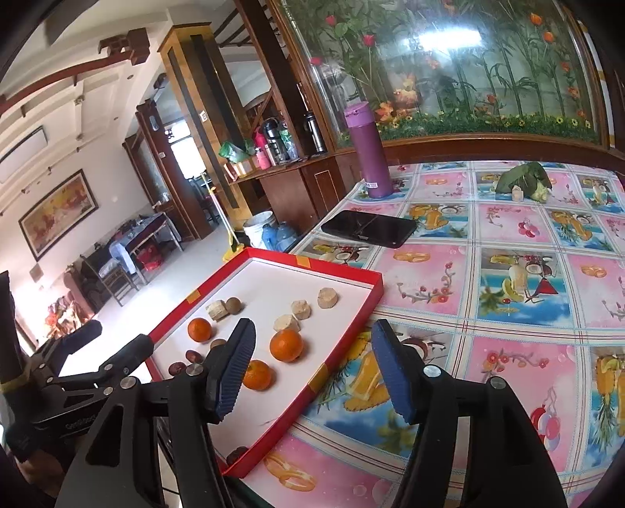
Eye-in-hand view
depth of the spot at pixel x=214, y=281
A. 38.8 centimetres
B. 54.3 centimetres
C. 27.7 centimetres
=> A
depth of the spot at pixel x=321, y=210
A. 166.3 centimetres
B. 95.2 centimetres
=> A
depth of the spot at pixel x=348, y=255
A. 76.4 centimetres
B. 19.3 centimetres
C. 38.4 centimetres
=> C
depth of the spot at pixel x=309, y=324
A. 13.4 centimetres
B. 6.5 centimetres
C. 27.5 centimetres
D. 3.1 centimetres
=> C
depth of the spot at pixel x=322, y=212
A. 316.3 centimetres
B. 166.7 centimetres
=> B
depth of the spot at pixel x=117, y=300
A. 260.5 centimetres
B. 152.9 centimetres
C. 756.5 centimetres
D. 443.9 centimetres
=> A
